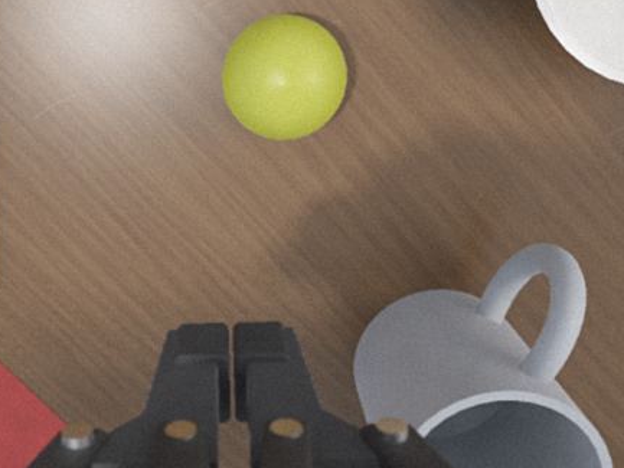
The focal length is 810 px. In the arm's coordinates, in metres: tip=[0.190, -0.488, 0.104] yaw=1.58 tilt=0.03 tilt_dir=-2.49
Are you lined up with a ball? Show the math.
Ball: pixel (284, 77)
Spot straight below the gripper: (234, 176)
Error right in the image ~ 0.016 m
Error up in the image ~ 0.042 m
Image right, in the arm's axes = (cos(yaw), sin(yaw)) = (cos(1.58), sin(1.58)) = (-0.009, 1.000)
Image up, in the arm's axes = (-sin(yaw), cos(yaw)) = (-1.000, -0.009)
Move = error right * image right + error up * image up = 0.016 * (-0.009, 1.000) + 0.042 * (-1.000, -0.009) = (-0.042, 0.016) m
Target = tip + move = (0.190, -0.488) + (-0.042, 0.016) = (0.148, -0.472) m
Length of the move = sqrt((-0.042)**2 + 0.016**2) = 0.045 m
Lined up (within 0.02 m)? 0.045 >= 0.02, so no
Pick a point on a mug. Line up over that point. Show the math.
Mug: pixel (483, 362)
Spot straight below the gripper: (234, 176)
Error right in the image ~ 0.078 m
Error up in the image ~ -0.048 m
Image right, in the arm's axes = (cos(yaw), sin(yaw)) = (cos(1.58), sin(1.58)) = (-0.009, 1.000)
Image up, in the arm's axes = (-sin(yaw), cos(yaw)) = (-1.000, -0.009)
Move = error right * image right + error up * image up = 0.078 * (-0.009, 1.000) + (-0.048) * (-1.000, -0.009) = (0.047, 0.078) m
Target = tip + move = (0.190, -0.488) + (0.047, 0.078) = (0.237, -0.410) m
Length of the move = sqrt(0.047**2 + 0.078**2) = 0.091 m
Lined up already (within 0.02 m)? 0.091 >= 0.02, so no
